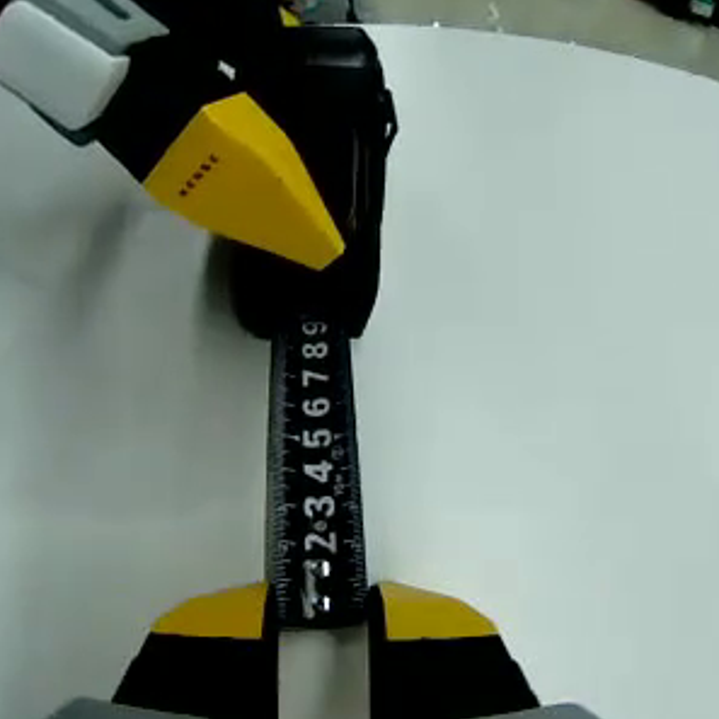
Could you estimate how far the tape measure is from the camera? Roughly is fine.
0.11 m
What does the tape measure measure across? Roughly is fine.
0.02 m
